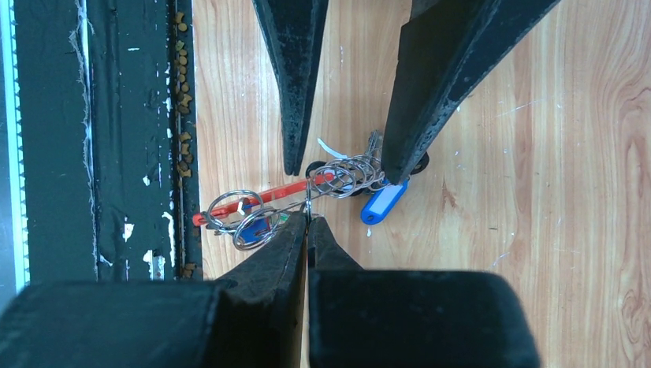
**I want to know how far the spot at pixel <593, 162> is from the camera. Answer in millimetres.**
279

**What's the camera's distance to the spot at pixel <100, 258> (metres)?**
0.272

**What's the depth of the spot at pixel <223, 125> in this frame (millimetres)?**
270

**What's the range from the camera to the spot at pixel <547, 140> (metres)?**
0.277

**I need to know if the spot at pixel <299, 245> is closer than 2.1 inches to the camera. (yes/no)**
No.

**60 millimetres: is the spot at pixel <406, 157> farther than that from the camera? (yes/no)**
Yes.

